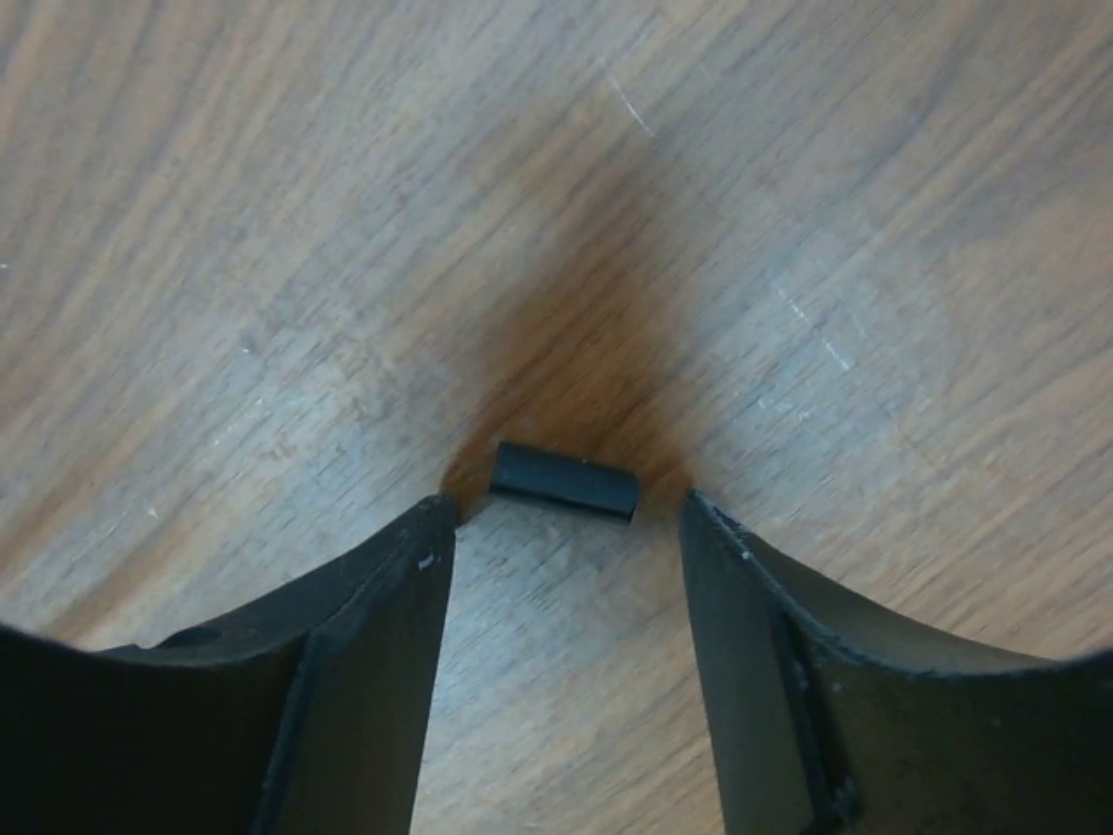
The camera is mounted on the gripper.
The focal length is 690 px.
| the black cap width (real) (meters) | 0.011 |
| the black cap span (meters) | 0.031 |
